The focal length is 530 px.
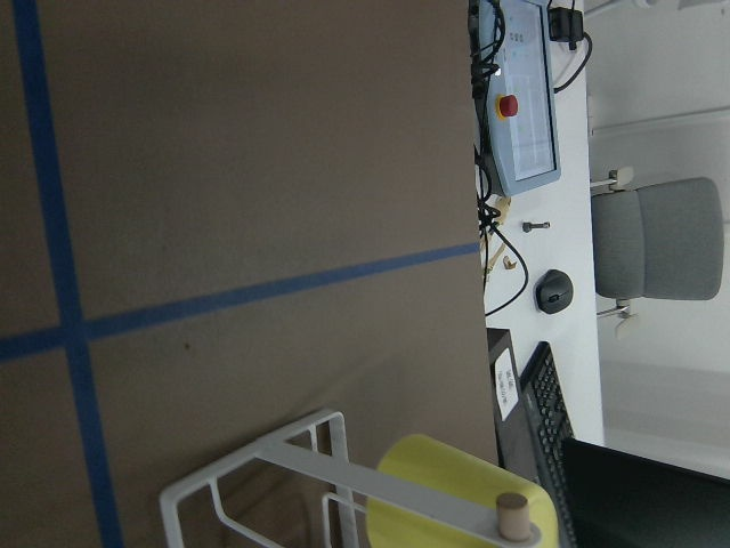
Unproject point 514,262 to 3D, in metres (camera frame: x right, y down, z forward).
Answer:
(0.234, -0.016, 0.830)

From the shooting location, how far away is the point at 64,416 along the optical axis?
24.7 centimetres

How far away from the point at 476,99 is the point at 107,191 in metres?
0.589

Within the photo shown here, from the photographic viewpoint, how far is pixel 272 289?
1.118ft

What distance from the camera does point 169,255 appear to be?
0.286 metres

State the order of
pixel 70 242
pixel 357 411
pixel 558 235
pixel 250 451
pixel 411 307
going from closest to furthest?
pixel 70 242
pixel 250 451
pixel 357 411
pixel 411 307
pixel 558 235

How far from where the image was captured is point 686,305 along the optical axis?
217.9 centimetres

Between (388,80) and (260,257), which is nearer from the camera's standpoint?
(260,257)

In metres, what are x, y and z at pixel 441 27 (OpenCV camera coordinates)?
(0.070, -0.226, 0.489)

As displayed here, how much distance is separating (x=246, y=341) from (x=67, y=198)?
12.9cm

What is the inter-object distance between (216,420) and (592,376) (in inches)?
40.20

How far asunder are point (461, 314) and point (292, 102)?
27.2cm

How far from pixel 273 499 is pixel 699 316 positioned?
2.312m

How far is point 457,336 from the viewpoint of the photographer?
51.7 cm

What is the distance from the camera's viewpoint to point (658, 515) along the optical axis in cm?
58.1

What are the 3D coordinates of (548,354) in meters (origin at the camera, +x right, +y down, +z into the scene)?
(0.314, 0.142, 0.913)

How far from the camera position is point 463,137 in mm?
523

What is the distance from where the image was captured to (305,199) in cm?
36.2

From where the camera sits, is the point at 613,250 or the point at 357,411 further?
the point at 613,250

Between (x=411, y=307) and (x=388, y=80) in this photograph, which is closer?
(x=388, y=80)

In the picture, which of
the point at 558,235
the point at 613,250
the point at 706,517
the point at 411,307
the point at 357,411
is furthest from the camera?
the point at 613,250

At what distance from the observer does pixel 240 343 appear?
32.1cm

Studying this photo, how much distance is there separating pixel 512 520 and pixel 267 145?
251 mm
